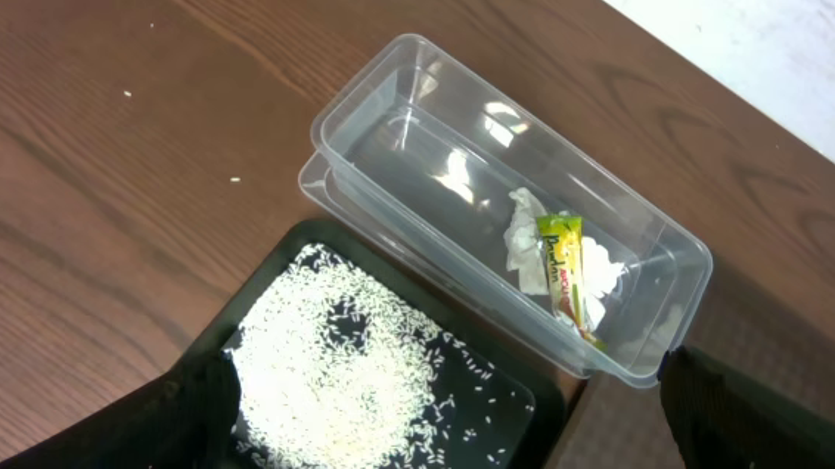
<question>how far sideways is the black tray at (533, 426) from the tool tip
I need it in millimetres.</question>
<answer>From here, 76 mm to the right.</answer>
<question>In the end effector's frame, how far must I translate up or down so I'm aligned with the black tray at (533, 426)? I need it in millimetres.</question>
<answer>Go 281 mm down.</answer>
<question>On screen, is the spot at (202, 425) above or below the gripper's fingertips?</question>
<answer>The spot at (202, 425) appears below the gripper's fingertips in the image.</answer>
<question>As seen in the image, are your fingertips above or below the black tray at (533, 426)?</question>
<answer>The fingertips appear above the black tray at (533, 426) in the image.</answer>
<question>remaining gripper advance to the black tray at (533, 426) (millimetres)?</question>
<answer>The black tray at (533, 426): 214 mm.</answer>
